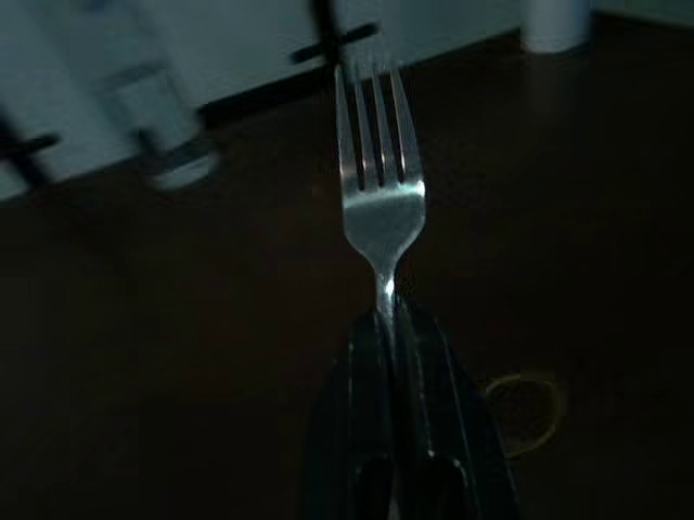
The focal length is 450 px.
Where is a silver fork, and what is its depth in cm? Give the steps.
Position in the image: (384, 213)
Edges: (342, 215), (424, 210)
Apparent span = sqrt((424 - 342)^2 + (215 - 210)^2) = 82 px
True span ≈ 2.1 cm
Depth = focal length * true span / apparent span = 450 * 2.1 / 82 = 11.5 cm
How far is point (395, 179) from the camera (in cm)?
12.2
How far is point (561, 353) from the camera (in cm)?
22.8
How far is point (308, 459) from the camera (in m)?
0.073
